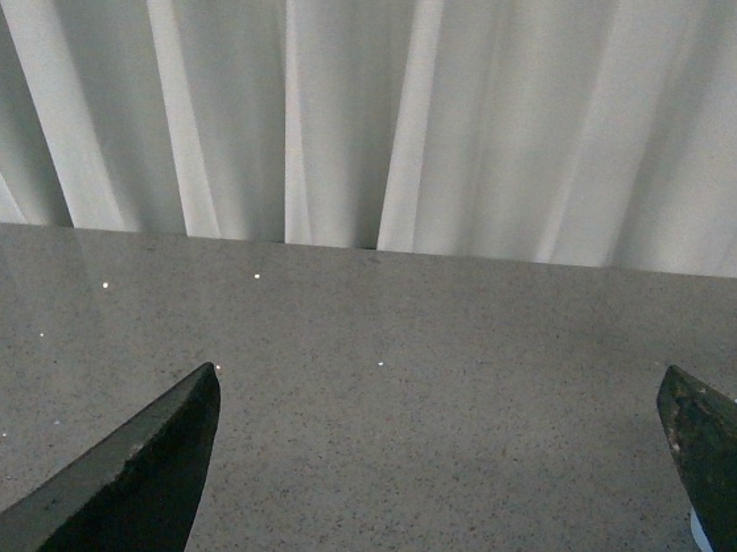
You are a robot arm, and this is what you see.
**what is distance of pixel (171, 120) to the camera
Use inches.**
It's 23.1 inches away.

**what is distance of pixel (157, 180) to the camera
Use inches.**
Depth: 26.6 inches.

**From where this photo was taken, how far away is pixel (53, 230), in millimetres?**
That's 701 millimetres.

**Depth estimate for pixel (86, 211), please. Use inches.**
Close to 26.9 inches.

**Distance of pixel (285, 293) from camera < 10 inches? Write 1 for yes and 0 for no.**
0

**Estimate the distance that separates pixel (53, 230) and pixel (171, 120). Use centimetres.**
25.2 centimetres

